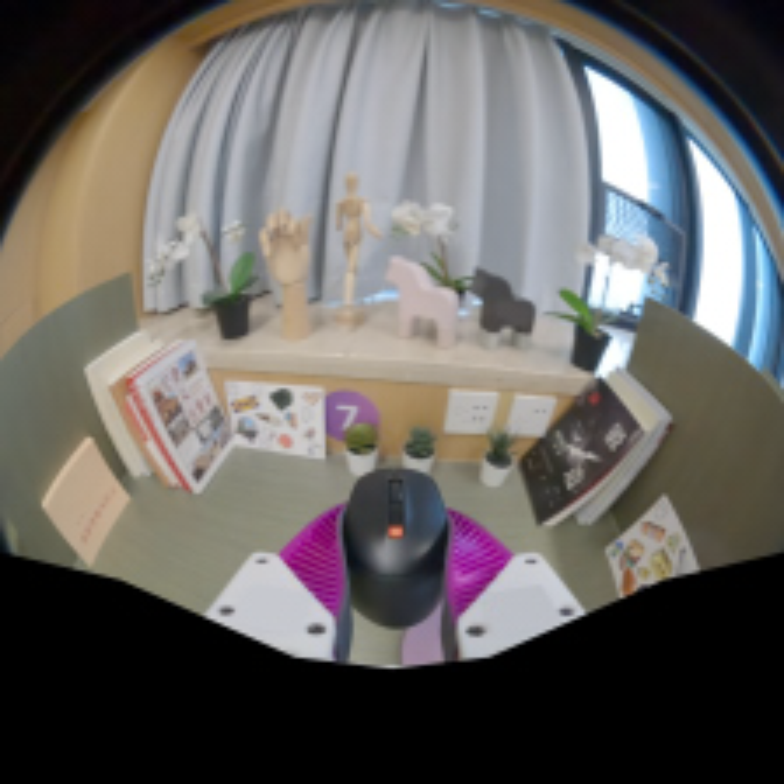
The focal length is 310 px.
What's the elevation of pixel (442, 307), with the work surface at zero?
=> 290 mm
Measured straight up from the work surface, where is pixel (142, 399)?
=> 207 mm
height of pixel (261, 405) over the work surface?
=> 102 mm
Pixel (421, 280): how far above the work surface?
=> 332 mm
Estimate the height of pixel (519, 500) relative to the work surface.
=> 0 mm
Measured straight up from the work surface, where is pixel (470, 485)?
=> 0 mm
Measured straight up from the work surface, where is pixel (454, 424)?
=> 97 mm
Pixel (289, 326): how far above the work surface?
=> 242 mm
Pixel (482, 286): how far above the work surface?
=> 336 mm
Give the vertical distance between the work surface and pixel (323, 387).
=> 149 mm
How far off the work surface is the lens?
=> 424 mm
